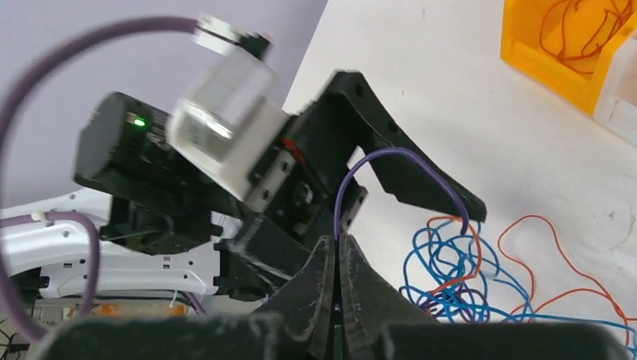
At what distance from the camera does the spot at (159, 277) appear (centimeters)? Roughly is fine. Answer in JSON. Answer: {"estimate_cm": 51}
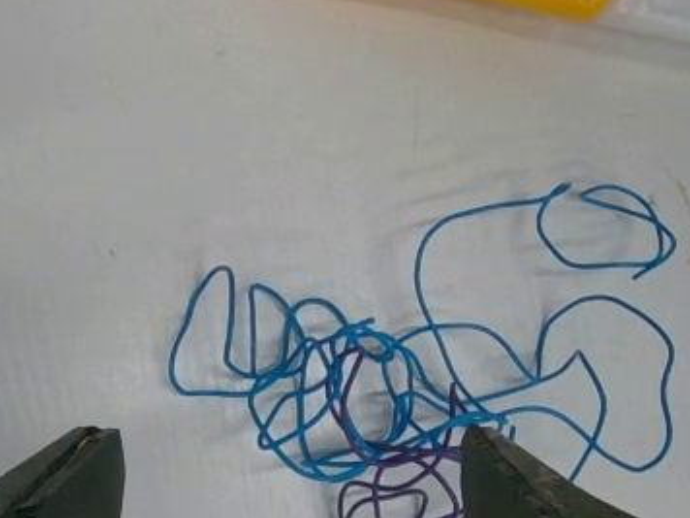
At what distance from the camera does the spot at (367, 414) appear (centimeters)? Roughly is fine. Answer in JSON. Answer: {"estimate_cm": 31}
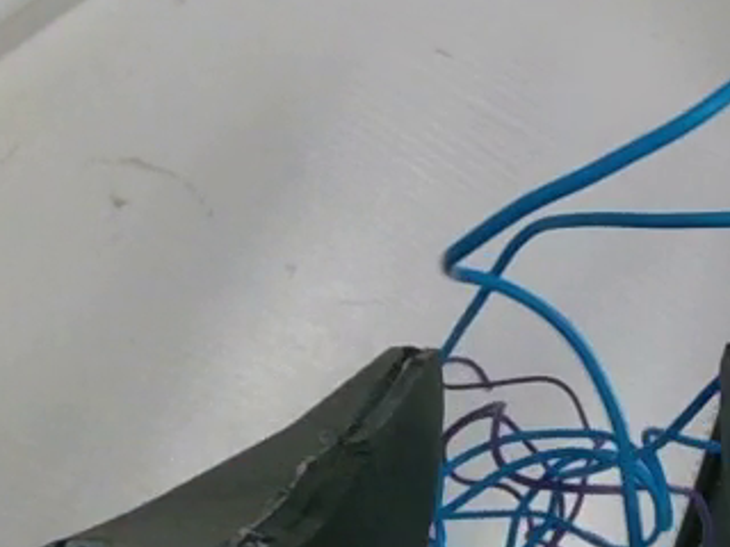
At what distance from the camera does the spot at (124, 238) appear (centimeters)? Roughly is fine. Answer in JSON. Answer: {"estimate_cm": 35}
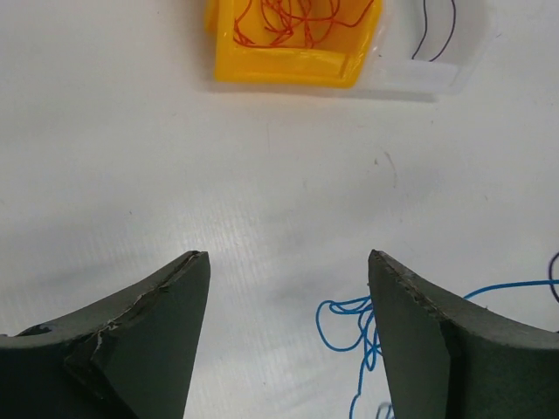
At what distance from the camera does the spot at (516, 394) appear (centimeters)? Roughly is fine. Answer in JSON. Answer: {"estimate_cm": 5}
